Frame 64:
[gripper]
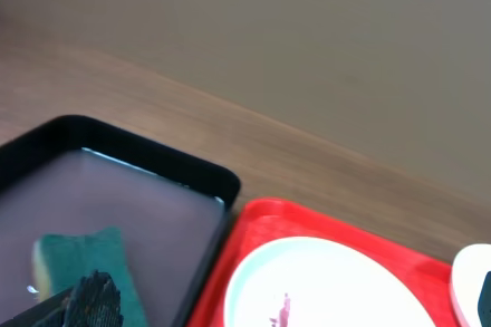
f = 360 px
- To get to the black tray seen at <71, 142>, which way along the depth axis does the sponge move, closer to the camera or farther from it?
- Farther
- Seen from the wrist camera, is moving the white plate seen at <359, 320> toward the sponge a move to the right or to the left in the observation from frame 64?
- Left
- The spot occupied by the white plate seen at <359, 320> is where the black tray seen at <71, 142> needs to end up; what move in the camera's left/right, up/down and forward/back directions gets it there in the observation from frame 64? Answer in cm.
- Right by 27.5 centimeters; down by 15.6 centimeters; back by 4.1 centimeters
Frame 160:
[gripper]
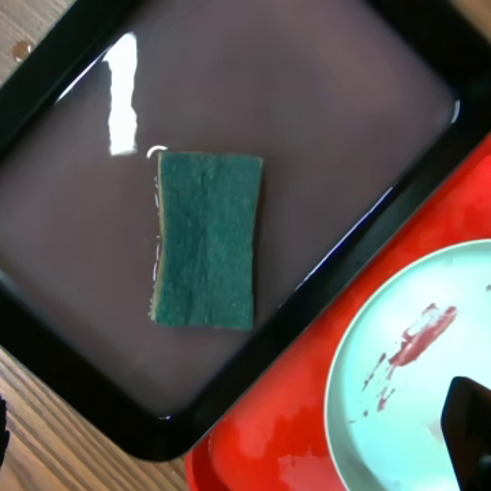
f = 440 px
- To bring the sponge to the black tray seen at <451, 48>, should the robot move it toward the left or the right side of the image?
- Right
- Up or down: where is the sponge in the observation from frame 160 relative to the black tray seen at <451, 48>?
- Down
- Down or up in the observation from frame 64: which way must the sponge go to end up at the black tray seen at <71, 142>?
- Up
